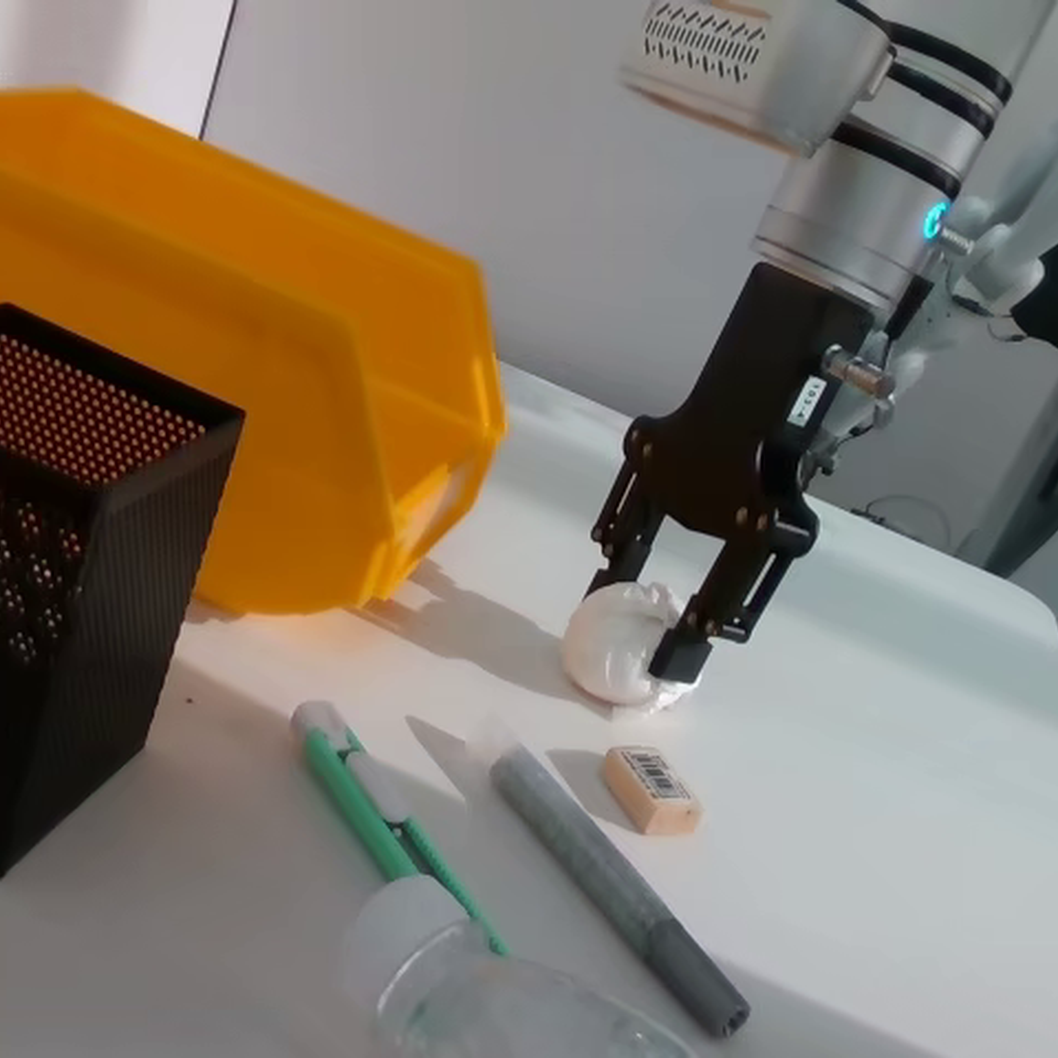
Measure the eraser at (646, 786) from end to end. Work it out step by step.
Real size ≈ 3.6 cm
Opposite edges: (618, 748), (683, 834)
Size in pixels = √((683 − 618)² + (834 − 748)²) = 108 px
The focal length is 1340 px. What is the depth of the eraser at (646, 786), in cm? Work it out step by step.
Distance from the camera = focal length × real size ÷ size in pixels = 1340 × 3.6 ÷ 108 = 44.7 cm
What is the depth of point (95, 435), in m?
0.361
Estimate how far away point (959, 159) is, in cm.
43.7
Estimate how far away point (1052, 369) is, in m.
2.205
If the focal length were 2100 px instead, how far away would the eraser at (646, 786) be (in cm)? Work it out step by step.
Distance from the camera = focal length × real size ÷ size in pixels = 2100 × 3.6 ÷ 108 = 70.0 cm
